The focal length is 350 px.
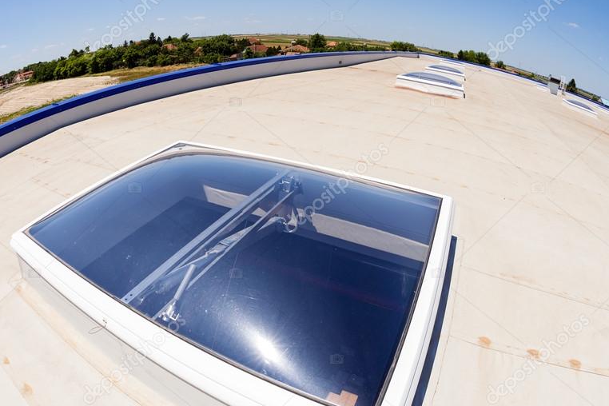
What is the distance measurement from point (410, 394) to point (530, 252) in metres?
3.09

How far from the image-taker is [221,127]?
23.8ft

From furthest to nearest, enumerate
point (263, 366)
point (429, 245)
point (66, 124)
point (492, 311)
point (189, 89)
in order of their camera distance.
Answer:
1. point (189, 89)
2. point (66, 124)
3. point (492, 311)
4. point (429, 245)
5. point (263, 366)

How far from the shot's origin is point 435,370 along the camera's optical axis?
2527 mm

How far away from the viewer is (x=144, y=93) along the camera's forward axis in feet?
30.0

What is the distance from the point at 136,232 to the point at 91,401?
1.12 meters

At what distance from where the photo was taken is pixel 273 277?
7.13 ft

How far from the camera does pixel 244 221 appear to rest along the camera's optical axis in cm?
273

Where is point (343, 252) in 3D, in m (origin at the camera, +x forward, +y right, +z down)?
(2.60, 0.29, 0.38)

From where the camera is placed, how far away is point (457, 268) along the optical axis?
11.8ft

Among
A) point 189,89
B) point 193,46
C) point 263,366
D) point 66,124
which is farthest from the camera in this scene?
point 193,46

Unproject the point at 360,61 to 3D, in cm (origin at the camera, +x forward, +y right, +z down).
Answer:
(1838, 276, -701)

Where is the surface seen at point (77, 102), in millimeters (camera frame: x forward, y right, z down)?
(7423, -4725, -2070)

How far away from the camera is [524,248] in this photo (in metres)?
4.03

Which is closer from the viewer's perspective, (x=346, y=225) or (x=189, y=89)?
(x=346, y=225)

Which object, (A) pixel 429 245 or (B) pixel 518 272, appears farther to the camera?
(B) pixel 518 272

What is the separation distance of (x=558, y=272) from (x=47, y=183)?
6.40 meters

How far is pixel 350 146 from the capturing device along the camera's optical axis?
21.9 ft

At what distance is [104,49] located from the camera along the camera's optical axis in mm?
50498

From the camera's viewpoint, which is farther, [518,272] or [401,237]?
[518,272]

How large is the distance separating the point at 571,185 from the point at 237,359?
6221 millimetres

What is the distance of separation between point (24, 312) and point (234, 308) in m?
1.97

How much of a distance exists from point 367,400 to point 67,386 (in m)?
1.94
